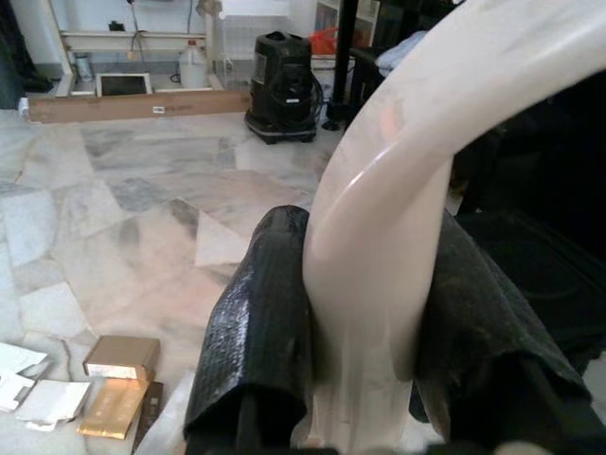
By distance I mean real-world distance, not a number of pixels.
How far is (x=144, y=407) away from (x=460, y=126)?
32.54 inches

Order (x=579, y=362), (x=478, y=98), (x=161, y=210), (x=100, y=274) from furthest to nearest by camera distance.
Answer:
1. (x=161, y=210)
2. (x=100, y=274)
3. (x=579, y=362)
4. (x=478, y=98)

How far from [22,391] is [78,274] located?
318mm

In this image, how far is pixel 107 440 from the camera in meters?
0.689

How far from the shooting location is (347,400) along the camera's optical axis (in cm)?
7.3

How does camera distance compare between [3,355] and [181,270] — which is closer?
[3,355]

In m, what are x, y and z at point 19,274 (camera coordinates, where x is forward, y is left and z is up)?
(0.963, 0.723, -0.140)

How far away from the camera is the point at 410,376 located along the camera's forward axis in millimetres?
72

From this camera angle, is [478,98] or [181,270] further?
[181,270]

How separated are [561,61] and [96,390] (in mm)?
901

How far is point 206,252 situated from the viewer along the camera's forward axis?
3.569ft

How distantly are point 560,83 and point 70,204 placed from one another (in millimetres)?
1381

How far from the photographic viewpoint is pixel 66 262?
1010 millimetres

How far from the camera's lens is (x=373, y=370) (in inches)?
2.66

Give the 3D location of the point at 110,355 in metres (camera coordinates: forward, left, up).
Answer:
(0.766, 0.393, -0.275)

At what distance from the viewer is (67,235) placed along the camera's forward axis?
1.088 metres

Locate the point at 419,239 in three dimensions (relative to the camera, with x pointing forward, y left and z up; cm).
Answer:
(5.7, -1.7, -0.3)

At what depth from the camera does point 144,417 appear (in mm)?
711

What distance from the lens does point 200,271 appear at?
1026 millimetres

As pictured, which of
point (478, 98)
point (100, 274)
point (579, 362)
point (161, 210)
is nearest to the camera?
point (478, 98)

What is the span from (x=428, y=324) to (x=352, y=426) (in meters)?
0.031

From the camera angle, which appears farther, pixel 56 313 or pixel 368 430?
pixel 56 313

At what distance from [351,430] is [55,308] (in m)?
1.026
